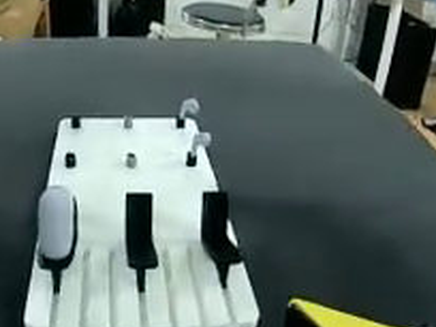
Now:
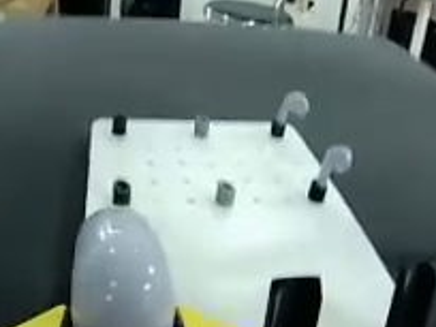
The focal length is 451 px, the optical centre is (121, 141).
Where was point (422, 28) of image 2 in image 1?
[395, 22]
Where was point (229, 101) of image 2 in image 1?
[157, 103]
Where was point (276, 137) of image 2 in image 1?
[178, 127]
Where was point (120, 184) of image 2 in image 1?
[70, 155]
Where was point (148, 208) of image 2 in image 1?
[86, 168]
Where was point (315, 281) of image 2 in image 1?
[148, 196]
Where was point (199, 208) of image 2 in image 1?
[117, 168]
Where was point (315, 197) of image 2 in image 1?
[190, 163]
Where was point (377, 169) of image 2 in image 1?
[250, 148]
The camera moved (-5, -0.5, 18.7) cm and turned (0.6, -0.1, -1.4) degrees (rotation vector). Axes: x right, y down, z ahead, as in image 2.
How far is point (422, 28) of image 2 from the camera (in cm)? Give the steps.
Match in image 1: (395, 22)
Lens distortion: too large to triangulate
Depth by eye ~ 203.0 cm
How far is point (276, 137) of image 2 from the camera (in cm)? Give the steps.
Match in image 1: (178, 127)
Lens distortion: too large to triangulate
Depth by eye ~ 32.8 cm
